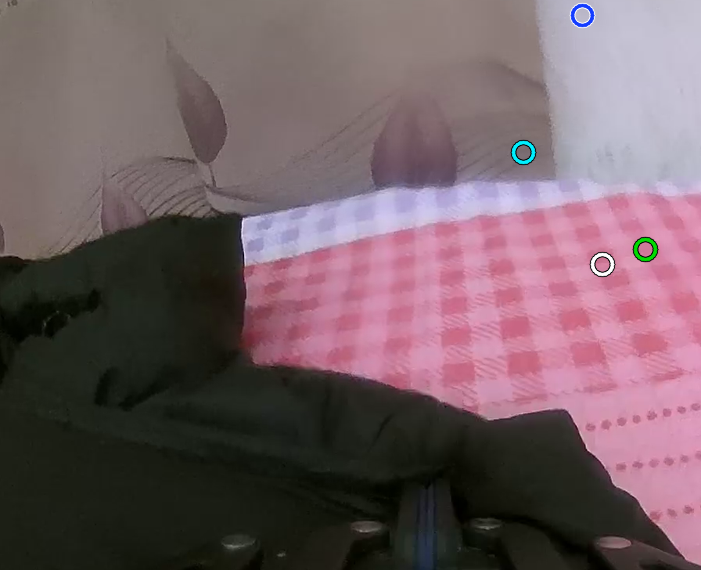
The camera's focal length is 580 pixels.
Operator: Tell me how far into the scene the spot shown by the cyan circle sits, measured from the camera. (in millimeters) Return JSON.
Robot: {"answer_mm": 364}
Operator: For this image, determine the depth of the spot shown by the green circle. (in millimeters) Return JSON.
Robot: {"answer_mm": 286}
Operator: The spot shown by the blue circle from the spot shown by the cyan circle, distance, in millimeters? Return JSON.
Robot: {"answer_mm": 99}
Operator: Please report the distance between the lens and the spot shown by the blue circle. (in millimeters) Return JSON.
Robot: {"answer_mm": 307}
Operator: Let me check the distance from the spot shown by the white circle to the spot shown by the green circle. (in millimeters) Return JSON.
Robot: {"answer_mm": 30}
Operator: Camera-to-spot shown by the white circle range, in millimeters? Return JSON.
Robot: {"answer_mm": 281}
